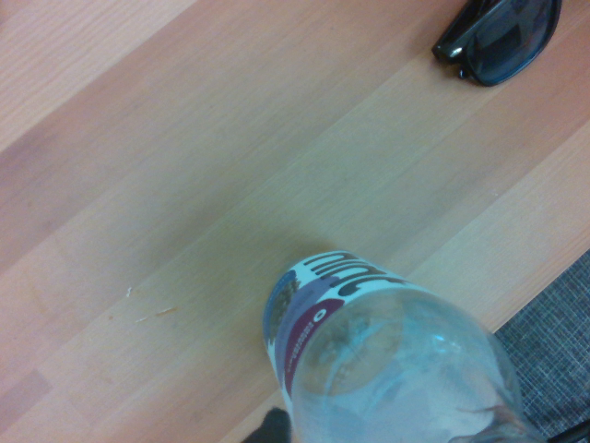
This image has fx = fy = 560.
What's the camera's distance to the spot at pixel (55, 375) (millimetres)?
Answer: The depth is 286 millimetres.
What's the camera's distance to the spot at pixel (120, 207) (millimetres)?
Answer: The depth is 285 millimetres.
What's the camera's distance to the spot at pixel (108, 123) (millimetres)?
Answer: The depth is 281 millimetres.
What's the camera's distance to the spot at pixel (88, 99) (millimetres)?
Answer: The depth is 278 millimetres.
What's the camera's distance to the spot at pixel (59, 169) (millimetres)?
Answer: The depth is 278 millimetres.
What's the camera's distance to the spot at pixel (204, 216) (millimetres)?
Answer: The depth is 295 millimetres.
